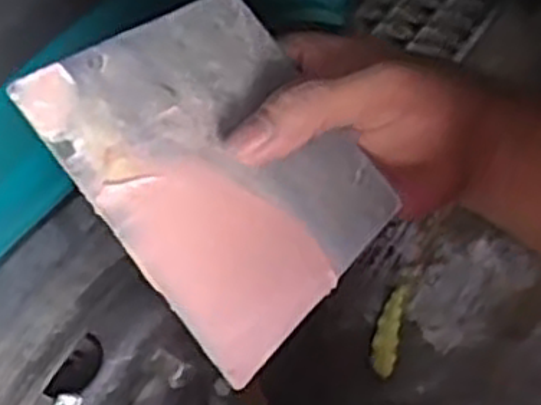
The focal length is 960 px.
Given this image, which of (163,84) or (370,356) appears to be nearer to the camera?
(163,84)

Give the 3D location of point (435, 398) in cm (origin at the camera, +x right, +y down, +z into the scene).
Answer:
(28.2, 33.6, 163.3)

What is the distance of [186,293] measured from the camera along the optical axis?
0.36 meters

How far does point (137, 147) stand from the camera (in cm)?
37.4

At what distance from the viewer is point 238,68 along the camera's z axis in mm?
386

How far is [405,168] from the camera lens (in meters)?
0.40

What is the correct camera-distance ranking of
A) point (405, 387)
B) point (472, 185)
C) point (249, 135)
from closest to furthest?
1. point (249, 135)
2. point (472, 185)
3. point (405, 387)

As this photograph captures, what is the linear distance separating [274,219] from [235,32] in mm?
78

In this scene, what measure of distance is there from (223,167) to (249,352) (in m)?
0.07

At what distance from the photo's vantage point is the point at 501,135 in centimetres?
39.8

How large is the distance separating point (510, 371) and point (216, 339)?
1.40 meters

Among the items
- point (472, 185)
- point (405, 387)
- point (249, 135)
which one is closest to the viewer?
point (249, 135)

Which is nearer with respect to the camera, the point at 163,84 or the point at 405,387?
the point at 163,84

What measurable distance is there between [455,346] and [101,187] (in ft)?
4.53

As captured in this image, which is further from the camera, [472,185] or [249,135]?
[472,185]

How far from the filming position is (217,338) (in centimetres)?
36.1

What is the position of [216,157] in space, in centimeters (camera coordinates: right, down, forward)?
(-2.1, -1.8, 37.8)

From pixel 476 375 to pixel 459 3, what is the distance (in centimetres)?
64.5

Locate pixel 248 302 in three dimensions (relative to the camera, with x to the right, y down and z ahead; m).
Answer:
(-0.009, 0.039, 0.368)

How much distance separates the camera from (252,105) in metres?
0.39

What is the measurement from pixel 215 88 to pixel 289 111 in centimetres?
3.9

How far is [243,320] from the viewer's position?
365 mm

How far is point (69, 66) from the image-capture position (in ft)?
1.24
